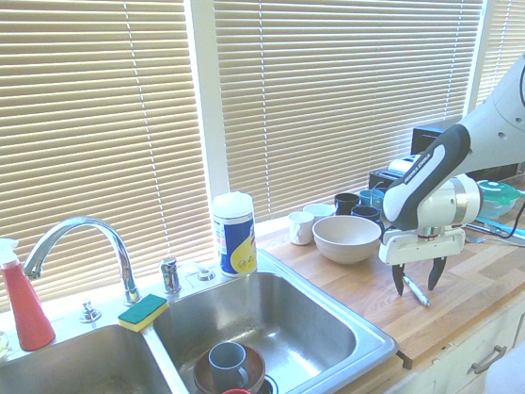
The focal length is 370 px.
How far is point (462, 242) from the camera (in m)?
0.854
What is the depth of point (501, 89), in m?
0.480
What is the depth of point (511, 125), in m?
0.482
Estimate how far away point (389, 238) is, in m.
0.823
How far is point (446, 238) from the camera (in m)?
0.848
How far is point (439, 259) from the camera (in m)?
0.874
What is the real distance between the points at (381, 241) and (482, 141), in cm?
35.5
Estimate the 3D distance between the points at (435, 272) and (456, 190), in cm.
28.6
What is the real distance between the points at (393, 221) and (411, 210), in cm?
4.6
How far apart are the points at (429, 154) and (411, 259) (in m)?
0.332
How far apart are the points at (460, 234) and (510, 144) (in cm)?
38.9
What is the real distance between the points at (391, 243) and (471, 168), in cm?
30.1
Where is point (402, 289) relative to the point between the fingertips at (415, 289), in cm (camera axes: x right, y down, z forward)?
-4.1, -0.4, -2.2
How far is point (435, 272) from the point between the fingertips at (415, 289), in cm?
6.3
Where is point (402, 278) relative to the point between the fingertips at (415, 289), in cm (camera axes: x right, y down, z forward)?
-4.7, -3.3, -3.6
